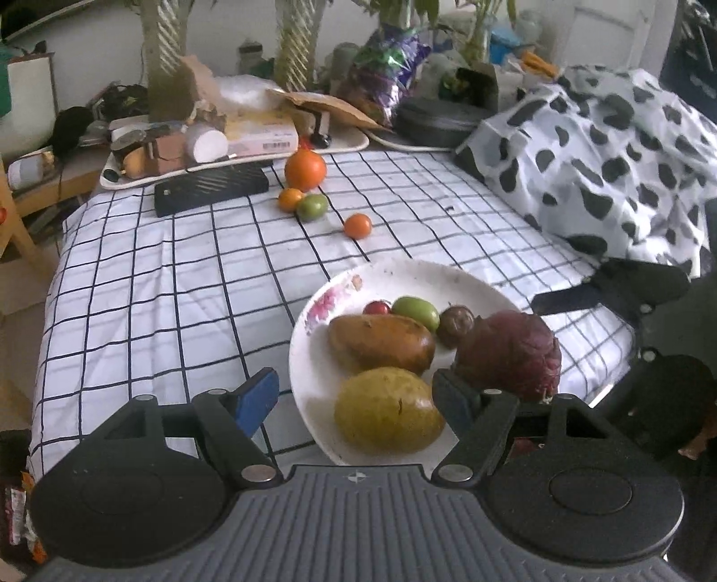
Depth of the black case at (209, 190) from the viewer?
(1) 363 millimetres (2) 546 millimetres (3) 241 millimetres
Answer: 1
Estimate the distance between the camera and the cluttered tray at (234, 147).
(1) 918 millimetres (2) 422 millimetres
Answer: 2
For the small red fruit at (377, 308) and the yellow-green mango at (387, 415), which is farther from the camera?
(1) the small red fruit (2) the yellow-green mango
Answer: 1
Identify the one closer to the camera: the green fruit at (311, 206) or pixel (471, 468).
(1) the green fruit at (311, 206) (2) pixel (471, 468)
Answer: 2
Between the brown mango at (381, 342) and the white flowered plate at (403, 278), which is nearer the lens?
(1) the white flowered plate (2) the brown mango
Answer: 2
